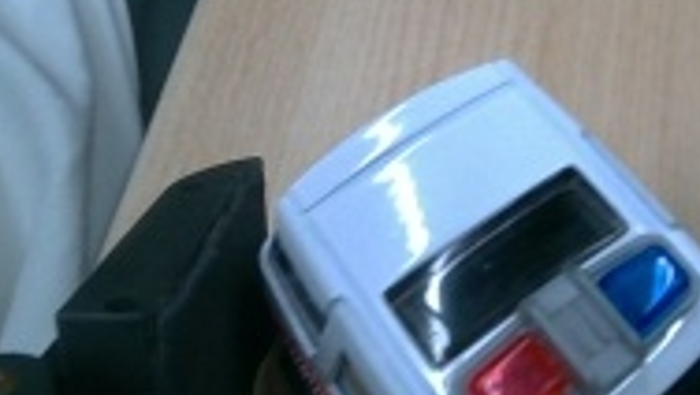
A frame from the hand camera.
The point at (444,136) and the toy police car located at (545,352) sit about 0.8 inches from each other.
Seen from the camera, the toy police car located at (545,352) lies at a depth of 2.5 inches.
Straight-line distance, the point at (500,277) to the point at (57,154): 4.6 inches.
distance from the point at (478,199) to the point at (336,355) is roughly 0.7 inches
